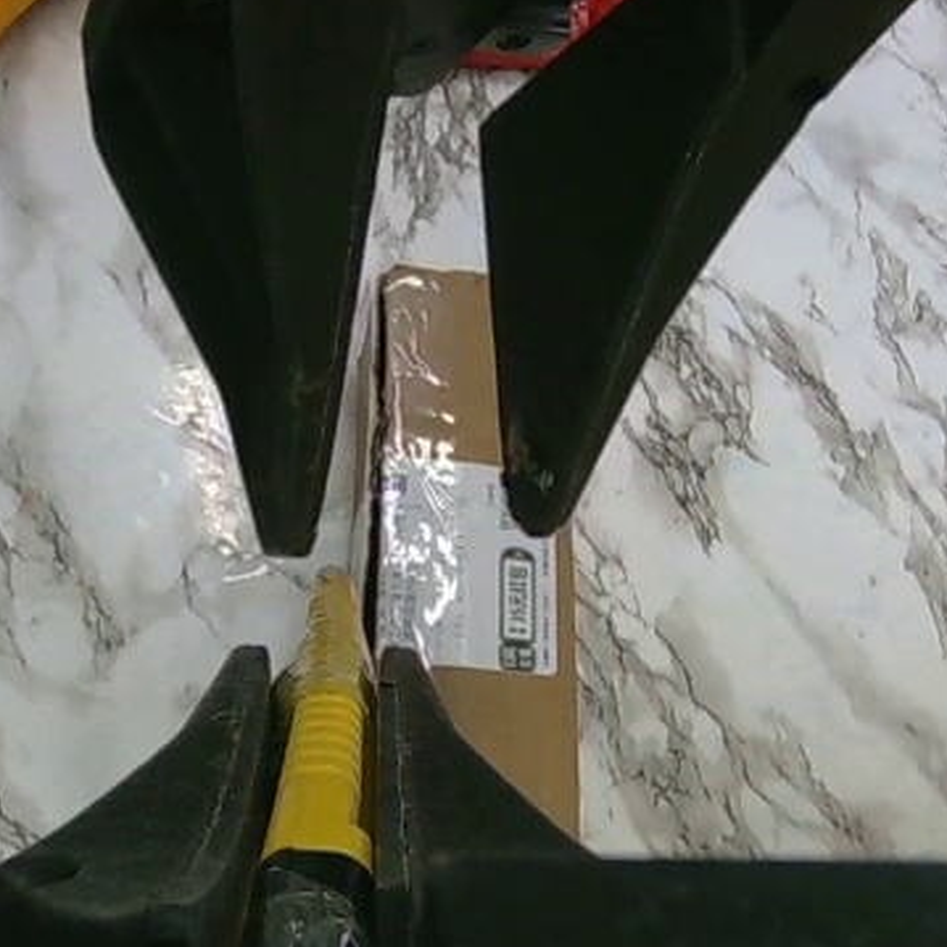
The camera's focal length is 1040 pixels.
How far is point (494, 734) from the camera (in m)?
0.34
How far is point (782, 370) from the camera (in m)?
0.51
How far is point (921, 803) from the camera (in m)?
0.45
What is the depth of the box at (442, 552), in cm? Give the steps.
True size ≈ 7.3 cm
Edges: (369, 557), (569, 546)
Size in the image = √((569 - 369)² + (557 - 546)²) = 200 px
Distance = focal length · true size / size in the image = 1040 · 7.3 / 200 = 38.0 cm
